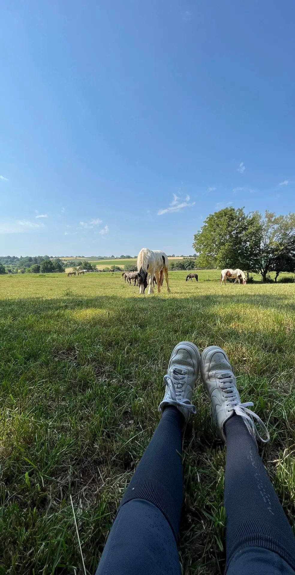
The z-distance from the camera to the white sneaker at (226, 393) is 62 cm.
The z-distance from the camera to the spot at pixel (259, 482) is 48 cm.
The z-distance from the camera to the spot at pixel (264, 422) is 58 cm.
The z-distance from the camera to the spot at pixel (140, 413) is 60 cm.
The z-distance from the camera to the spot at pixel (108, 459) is 53 cm.
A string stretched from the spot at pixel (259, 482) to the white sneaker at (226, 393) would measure 18 cm.
